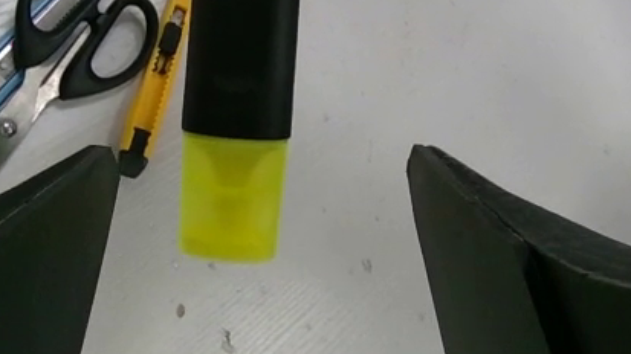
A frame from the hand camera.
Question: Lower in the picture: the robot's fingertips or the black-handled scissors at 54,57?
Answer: the robot's fingertips

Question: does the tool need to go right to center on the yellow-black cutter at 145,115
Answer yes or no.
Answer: no

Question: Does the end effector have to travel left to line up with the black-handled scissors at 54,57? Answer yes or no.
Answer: yes

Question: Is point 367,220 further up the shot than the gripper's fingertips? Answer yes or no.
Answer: no

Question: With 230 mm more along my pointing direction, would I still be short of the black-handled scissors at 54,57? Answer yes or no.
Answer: no

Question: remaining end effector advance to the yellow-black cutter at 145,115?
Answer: 8.6 cm

